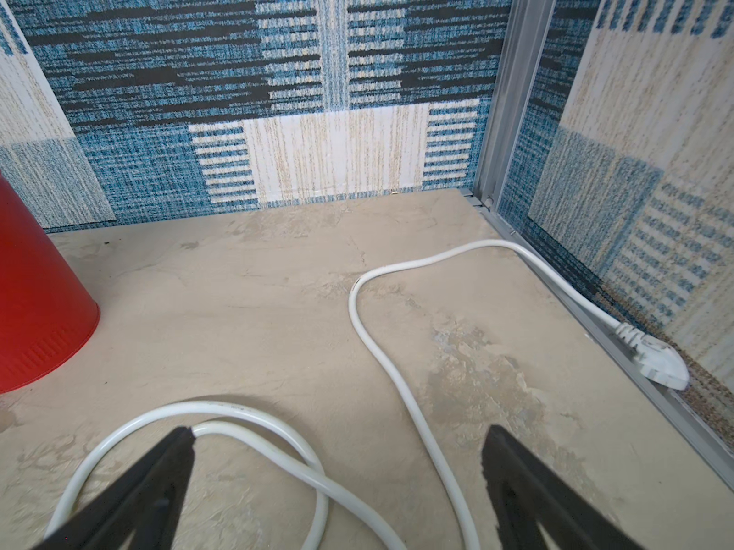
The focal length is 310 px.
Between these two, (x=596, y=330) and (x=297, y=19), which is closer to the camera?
(x=596, y=330)

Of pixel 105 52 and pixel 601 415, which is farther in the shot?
pixel 105 52

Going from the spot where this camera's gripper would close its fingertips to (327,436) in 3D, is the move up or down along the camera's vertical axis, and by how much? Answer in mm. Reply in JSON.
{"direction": "down", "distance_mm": 52}

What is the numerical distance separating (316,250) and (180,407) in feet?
0.680

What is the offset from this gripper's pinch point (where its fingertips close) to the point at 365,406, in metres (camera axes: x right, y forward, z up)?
(0.007, 0.129, -0.038)

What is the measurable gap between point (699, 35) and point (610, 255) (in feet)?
0.557

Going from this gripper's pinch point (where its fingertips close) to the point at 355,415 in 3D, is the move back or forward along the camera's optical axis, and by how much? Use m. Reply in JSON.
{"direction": "forward", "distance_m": 0.124}

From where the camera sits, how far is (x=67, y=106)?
347 millimetres

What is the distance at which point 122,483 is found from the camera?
0.221 feet

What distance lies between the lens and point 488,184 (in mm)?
500

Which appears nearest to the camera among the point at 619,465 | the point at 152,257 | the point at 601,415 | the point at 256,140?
the point at 619,465

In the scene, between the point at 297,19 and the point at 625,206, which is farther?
the point at 297,19

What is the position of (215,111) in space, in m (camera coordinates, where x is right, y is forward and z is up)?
(-0.201, 0.389, 0.202)

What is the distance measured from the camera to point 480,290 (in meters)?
0.319

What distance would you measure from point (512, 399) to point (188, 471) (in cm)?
21.6

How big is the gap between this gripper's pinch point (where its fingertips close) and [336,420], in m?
0.130

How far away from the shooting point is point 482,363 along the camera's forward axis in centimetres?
25.7

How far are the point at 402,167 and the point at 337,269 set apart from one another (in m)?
0.229

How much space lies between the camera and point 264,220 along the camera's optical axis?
41.1 cm

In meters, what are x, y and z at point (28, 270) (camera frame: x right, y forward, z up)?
(-0.254, 0.208, 0.003)

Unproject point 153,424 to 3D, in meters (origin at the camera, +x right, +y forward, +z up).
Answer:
(-0.153, 0.208, -0.100)

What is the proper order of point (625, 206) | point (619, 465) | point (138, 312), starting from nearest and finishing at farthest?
point (619, 465)
point (138, 312)
point (625, 206)

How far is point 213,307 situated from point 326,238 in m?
0.154

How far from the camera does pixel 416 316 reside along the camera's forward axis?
0.957 ft

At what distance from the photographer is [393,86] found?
42.5 centimetres

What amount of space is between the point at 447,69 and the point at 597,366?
37.3 cm

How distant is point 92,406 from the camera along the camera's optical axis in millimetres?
215
